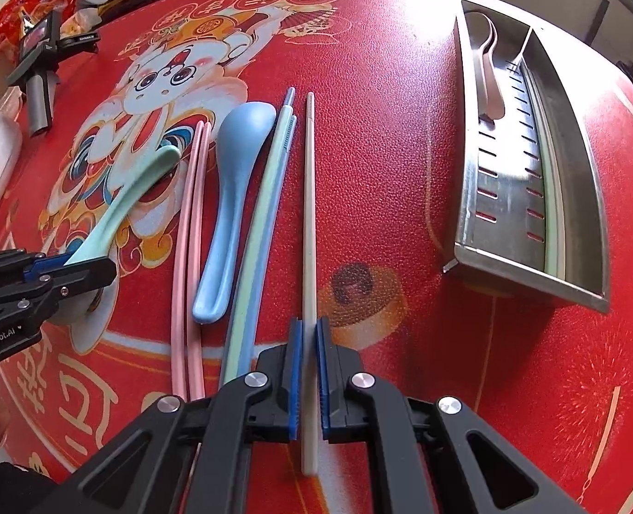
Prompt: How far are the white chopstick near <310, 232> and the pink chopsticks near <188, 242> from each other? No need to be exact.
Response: 7 cm

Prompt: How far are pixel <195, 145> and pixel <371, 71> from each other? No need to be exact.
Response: 14 cm

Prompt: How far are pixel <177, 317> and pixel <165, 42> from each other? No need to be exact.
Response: 34 cm

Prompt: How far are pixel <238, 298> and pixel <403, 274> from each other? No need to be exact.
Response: 8 cm

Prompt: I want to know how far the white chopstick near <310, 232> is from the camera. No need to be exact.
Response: 14 cm

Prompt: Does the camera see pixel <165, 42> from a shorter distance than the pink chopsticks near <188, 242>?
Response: nope

